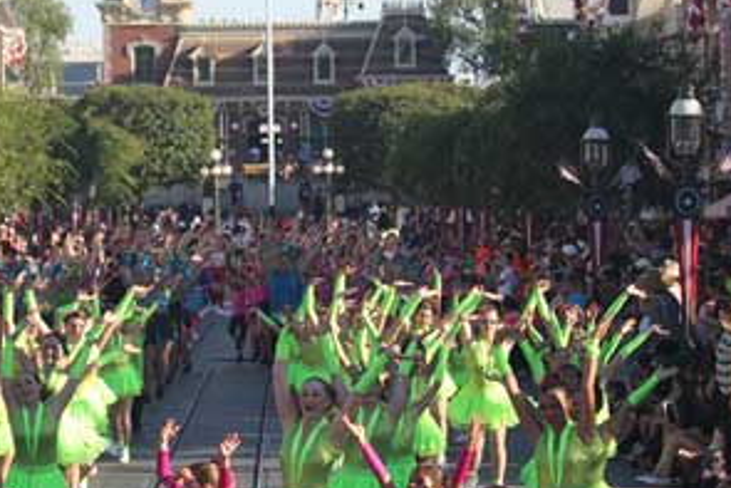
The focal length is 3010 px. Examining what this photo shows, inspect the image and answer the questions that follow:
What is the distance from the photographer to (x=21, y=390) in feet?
59.6

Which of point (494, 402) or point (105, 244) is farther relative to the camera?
point (105, 244)

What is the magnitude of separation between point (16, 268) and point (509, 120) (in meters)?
21.9

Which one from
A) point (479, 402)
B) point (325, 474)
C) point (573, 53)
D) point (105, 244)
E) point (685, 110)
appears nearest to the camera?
point (325, 474)

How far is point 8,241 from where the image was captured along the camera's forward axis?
2098 inches

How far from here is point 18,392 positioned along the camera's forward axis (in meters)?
18.1

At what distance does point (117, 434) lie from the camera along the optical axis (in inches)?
1107

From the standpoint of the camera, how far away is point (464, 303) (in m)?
23.0

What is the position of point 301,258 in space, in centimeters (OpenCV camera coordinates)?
(-86, 20, 4043)

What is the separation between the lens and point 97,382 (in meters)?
23.6

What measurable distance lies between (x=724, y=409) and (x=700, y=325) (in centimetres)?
408

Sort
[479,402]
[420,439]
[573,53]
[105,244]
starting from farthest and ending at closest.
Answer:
1. [573,53]
2. [105,244]
3. [479,402]
4. [420,439]

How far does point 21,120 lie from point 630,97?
1371 centimetres

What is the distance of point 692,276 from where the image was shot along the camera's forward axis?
1224 inches

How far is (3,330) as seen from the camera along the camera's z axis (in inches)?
757

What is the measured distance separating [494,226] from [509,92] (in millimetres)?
15869

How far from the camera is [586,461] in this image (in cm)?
1578

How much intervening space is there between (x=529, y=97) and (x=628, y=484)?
37.9m

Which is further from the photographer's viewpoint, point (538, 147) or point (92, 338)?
point (538, 147)

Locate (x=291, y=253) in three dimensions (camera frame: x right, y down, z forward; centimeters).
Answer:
(-98, 13, 3967)

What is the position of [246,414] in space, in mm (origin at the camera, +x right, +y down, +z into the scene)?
(-1303, 1872, 33045)

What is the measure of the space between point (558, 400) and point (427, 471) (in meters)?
1.62

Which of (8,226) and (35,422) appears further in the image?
(8,226)
